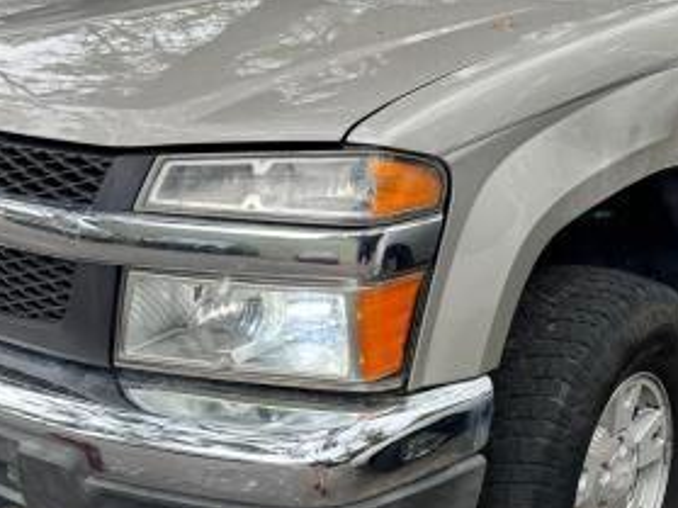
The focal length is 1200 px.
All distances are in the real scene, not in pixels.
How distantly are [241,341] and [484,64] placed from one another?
26.5 inches

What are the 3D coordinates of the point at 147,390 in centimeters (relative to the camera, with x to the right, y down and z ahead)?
(-31, 22, 202)

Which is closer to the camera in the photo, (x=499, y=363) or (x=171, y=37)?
(x=499, y=363)

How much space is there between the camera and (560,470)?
2127 millimetres

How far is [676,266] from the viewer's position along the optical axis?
282cm

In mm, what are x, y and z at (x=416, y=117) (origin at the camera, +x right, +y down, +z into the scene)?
(128, -221, 1957)

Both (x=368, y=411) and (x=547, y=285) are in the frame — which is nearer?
(x=368, y=411)

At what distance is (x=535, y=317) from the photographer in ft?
7.38

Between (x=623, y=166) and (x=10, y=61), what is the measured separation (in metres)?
1.21

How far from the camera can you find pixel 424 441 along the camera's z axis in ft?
6.31

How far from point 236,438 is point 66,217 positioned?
47 cm

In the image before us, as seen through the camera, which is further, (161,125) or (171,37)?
(171,37)

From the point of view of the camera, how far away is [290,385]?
195 cm

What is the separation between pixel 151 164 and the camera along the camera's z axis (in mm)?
1994

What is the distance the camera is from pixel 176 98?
82.8 inches

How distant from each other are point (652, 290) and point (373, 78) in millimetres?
771

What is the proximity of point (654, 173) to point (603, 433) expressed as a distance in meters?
0.58

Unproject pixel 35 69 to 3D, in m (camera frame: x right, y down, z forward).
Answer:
(-0.57, -0.35, 2.34)

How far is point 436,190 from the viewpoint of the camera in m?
1.94

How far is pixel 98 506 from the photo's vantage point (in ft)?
6.56

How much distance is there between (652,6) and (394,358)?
44.4 inches
